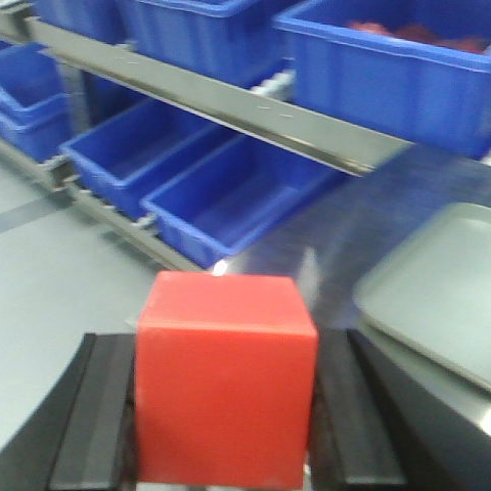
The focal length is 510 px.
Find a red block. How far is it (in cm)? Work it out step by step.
Position in the image: (227, 345)
Opposite edges: (136, 376), (312, 385)
Size in pixels = √((312 − 136)² + (385 − 376)²) = 176 px
Real size ≈ 3.4 cm
Distance from the camera = focal length × real size / size in pixels = 510 × 3.4 / 176 = 9.9 cm
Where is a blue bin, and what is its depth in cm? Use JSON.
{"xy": [446, 97], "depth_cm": 68.3}
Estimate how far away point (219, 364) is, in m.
0.097
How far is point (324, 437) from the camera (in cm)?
8.9
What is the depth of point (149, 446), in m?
0.102
